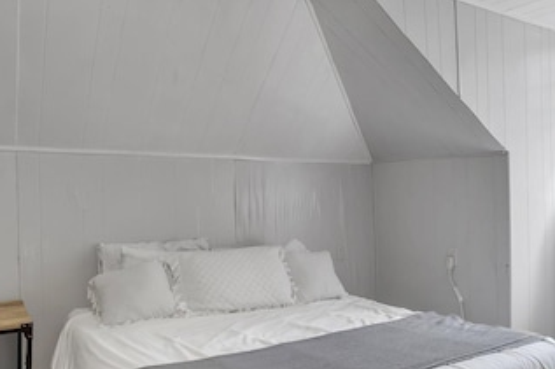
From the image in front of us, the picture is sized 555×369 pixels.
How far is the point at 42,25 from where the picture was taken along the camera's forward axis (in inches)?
101

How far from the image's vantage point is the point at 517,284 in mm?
3217

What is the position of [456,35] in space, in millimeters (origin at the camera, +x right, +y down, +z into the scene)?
(1018, -845, 2925)

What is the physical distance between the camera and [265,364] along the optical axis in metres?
2.03

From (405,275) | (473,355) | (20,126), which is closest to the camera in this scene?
(473,355)

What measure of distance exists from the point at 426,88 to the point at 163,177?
1730 millimetres

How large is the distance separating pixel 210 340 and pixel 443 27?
2028mm

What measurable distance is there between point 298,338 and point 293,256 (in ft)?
3.22

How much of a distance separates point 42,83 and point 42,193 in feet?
2.20

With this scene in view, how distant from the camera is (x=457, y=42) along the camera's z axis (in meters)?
2.93

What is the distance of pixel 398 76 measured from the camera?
3.12m

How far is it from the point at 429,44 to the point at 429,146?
0.95m

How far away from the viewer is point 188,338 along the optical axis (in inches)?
97.3

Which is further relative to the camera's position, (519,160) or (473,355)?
(519,160)

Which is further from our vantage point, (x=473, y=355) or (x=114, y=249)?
(x=114, y=249)

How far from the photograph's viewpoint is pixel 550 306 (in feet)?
11.4

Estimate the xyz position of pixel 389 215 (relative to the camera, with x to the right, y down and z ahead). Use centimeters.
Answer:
(90, 25, 418)

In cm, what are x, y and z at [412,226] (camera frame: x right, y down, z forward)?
(103, 32, 395)

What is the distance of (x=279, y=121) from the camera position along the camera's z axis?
11.9ft

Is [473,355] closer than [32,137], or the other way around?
[473,355]

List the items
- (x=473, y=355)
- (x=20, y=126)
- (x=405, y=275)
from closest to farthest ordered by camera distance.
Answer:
(x=473, y=355)
(x=20, y=126)
(x=405, y=275)

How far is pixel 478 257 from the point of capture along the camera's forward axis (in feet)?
11.1

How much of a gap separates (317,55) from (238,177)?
1032 millimetres
